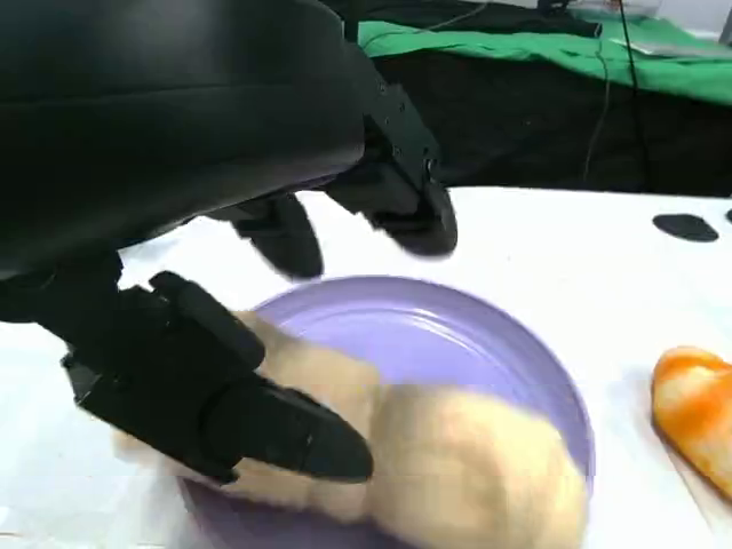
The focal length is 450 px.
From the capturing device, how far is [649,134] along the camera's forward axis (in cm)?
74.7

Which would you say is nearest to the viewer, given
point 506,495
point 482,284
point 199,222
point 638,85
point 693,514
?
point 506,495

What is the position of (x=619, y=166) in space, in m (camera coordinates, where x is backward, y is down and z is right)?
(-0.786, -0.194, 0.435)

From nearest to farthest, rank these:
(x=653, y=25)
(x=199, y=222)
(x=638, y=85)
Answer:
(x=199, y=222) → (x=638, y=85) → (x=653, y=25)

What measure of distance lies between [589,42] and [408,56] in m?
0.35

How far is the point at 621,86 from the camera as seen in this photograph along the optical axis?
0.72 m

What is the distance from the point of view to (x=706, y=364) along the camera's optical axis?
23.6 cm

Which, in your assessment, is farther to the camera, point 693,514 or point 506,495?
point 693,514

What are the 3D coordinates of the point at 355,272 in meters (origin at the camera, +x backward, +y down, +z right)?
(-0.363, -0.003, -0.013)

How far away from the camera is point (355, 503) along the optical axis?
0.550 feet

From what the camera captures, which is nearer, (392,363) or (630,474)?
(630,474)

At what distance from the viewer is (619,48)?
0.78 m

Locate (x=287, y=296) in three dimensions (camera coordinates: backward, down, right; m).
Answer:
(-0.280, 0.013, -0.052)

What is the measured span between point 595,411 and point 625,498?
5.2 cm

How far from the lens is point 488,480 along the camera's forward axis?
14.8 cm

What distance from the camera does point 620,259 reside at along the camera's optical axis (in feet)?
1.27

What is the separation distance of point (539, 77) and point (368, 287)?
24.26 inches

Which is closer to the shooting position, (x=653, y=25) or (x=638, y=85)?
(x=638, y=85)

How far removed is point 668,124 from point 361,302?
27.89 inches

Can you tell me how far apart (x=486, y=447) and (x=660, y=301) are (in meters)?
0.26

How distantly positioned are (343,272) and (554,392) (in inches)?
7.31

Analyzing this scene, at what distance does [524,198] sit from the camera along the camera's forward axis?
1.615ft

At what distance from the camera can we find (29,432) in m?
0.23
